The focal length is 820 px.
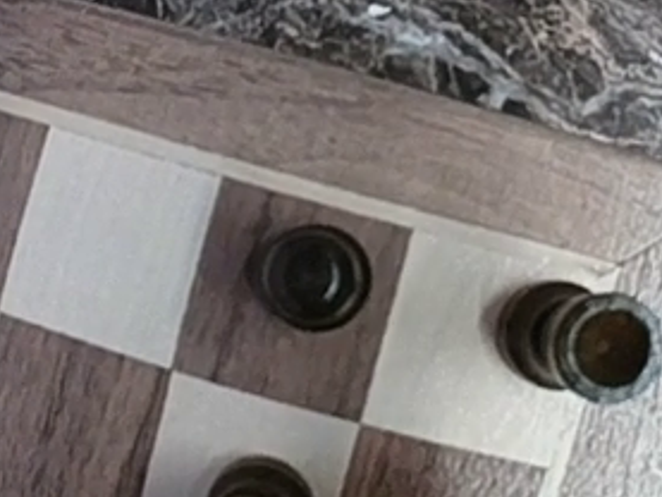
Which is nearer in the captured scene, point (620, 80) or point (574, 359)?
point (574, 359)

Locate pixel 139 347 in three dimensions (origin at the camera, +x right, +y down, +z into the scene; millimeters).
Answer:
(-29, 15, 124)

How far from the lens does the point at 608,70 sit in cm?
14.9

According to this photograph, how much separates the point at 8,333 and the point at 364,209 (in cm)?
6.0

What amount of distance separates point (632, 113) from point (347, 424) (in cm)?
8.0

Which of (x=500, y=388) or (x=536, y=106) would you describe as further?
(x=536, y=106)

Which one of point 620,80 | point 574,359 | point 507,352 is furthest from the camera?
point 620,80

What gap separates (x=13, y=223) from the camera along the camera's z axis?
12.5cm

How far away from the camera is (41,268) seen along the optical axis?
0.125m

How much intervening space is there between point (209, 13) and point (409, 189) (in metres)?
0.058

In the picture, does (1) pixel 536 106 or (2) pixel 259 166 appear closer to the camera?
(2) pixel 259 166

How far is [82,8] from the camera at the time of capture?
127mm

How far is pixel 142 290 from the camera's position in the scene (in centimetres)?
12.4

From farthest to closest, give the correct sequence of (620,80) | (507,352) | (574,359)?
(620,80), (507,352), (574,359)

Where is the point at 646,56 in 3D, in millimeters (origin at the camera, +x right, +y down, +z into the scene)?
(61, -37, 149)

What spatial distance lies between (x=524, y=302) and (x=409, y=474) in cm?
3.2

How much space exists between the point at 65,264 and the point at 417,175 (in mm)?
56

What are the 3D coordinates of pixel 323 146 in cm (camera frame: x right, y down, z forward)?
(-0.1, -1.5, 12.4)

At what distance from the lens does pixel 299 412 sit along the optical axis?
12.3 cm

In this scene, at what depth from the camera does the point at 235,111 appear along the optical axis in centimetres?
12.5

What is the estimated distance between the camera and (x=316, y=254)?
0.373 feet

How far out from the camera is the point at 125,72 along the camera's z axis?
0.126 meters

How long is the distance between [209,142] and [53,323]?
0.124 ft
